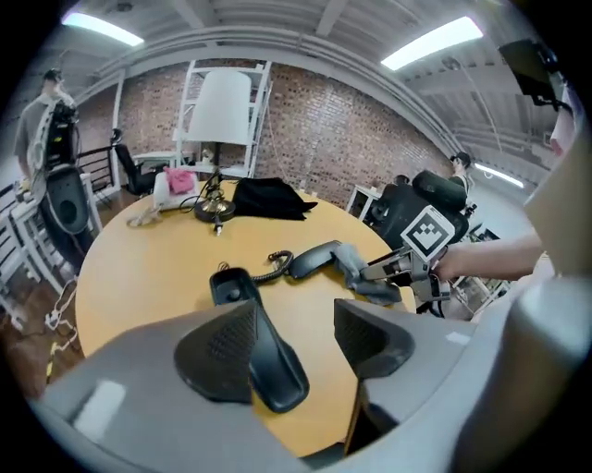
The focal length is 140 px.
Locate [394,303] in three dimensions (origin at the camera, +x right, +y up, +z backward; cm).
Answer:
(22.8, -15.9, -25.8)

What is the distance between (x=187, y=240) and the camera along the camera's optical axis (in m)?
0.284

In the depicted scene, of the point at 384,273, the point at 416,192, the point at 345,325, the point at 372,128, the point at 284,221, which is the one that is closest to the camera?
the point at 345,325

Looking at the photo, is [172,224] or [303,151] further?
[303,151]

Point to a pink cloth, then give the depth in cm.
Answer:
(182,180), 40.4 cm

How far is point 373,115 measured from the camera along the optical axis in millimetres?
1848

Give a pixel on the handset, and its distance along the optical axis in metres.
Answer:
(313,260), 0.292 metres

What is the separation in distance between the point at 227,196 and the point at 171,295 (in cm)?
46.9

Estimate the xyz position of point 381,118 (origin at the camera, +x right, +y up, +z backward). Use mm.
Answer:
(1603, 2125, -1866)

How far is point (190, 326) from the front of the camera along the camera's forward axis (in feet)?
0.140

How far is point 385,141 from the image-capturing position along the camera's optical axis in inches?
82.84

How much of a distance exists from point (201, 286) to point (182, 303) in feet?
0.138

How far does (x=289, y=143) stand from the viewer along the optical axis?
6.852 ft

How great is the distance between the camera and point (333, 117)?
6.194ft

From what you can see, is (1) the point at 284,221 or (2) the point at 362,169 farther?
(2) the point at 362,169

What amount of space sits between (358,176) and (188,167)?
289.5cm

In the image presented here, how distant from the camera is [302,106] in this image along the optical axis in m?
1.773

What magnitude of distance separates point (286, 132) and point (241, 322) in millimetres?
2574

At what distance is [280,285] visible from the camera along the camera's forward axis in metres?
0.250
